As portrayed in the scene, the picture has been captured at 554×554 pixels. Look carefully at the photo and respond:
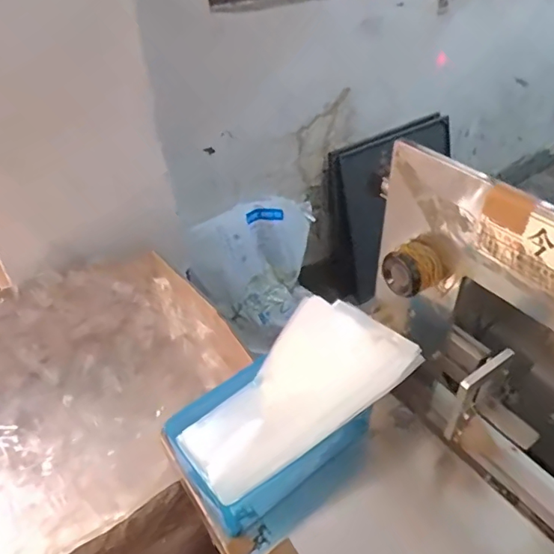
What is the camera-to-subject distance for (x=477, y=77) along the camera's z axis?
1728 millimetres

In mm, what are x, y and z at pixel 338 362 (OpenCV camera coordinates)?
(64, 89, 510)

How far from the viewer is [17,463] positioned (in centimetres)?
76.9

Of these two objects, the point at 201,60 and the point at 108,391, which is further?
the point at 201,60

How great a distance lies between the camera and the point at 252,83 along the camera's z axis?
1.261 metres

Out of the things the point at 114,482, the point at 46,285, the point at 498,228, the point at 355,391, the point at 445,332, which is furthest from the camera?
the point at 46,285

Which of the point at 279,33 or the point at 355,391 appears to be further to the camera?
the point at 279,33

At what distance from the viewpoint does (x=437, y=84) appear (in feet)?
5.376

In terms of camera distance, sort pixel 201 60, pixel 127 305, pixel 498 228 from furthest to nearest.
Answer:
pixel 201 60 → pixel 127 305 → pixel 498 228

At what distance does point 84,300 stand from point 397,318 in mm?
551

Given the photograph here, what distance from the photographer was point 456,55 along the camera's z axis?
1.606 meters

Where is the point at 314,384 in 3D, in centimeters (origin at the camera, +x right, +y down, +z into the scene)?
(4.0, 11.2, 51.4)

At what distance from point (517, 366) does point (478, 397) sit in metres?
0.137

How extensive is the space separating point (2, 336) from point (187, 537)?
47.7 cm

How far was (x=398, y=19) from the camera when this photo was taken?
138.9 centimetres

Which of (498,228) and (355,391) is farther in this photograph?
(355,391)

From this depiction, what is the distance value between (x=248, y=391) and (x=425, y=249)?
9.74 inches

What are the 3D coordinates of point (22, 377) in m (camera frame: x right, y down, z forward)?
(-0.461, 0.182, 0.889)

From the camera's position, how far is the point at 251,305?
135.9 centimetres

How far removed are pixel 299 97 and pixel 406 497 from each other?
107.5 cm

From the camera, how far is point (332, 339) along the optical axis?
529mm

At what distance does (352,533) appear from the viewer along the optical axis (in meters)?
0.604

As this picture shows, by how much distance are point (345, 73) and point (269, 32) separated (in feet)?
0.949
